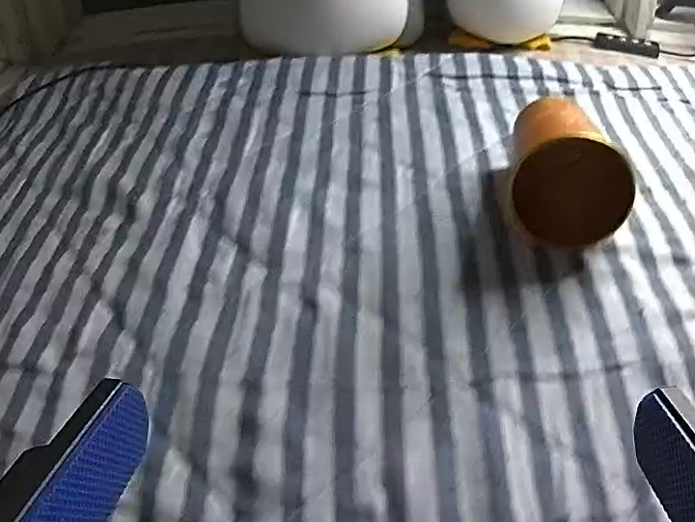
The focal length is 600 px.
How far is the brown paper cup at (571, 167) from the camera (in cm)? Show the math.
Actual size ≈ 7.1 cm
Endpoints: (514, 222), (605, 136)
Size in pixels = sqrt((605 - 514)^2 + (222 - 136)^2) = 125 px
Distance = focal length * actual size / size in pixels = 600 * 7.1 / 125 = 34.1 cm
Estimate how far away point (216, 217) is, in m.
0.374
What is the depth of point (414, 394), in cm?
27.0
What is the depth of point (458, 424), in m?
0.257
